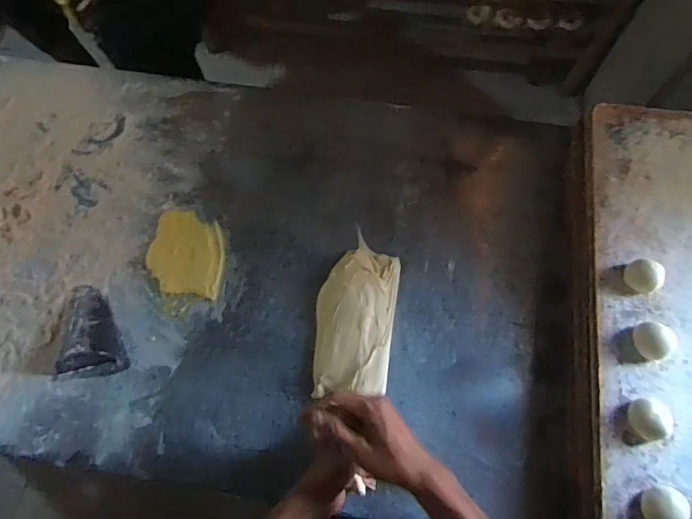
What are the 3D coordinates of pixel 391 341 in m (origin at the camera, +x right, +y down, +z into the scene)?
(0.063, 0.113, 0.668)

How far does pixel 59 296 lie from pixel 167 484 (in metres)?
0.32

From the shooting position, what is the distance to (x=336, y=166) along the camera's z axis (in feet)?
2.52

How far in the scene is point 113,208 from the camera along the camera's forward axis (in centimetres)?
75.9

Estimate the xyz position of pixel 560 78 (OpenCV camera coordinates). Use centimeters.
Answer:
(75.6, -63.9, 170.1)

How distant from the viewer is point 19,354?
69.0 centimetres

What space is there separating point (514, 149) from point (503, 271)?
227 millimetres

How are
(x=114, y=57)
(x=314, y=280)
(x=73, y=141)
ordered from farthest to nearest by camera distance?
(x=114, y=57)
(x=73, y=141)
(x=314, y=280)

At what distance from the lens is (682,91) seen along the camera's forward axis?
4.019ft

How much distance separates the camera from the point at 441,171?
75.3 cm

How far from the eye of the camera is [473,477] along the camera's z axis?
0.63 m

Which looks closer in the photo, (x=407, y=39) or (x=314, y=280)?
(x=314, y=280)

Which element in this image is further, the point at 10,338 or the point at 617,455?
the point at 10,338

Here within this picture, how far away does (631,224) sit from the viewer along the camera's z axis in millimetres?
653

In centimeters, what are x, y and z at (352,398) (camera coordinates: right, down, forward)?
(0.6, 13.9, 48.6)

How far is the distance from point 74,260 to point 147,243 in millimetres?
112

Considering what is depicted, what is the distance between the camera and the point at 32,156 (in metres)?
0.79

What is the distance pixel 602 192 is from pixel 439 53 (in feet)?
4.42

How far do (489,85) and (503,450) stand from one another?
152.6cm

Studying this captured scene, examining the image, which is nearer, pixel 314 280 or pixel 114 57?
pixel 314 280

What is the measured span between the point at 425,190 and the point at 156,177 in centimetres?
42.7

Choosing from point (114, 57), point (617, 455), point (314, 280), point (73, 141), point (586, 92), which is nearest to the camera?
point (617, 455)

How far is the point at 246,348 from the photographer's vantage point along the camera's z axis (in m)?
0.68
